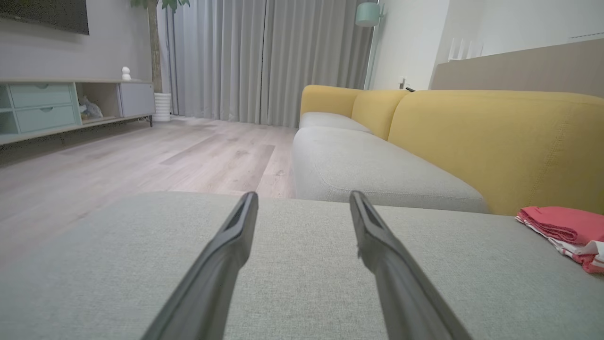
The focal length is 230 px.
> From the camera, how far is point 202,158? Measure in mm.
1766 mm.
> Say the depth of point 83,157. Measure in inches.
60 in.
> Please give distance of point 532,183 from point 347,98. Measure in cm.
230 cm.
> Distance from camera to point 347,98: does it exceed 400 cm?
No.
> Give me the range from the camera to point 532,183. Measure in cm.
63 cm.
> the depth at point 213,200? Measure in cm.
43 cm.
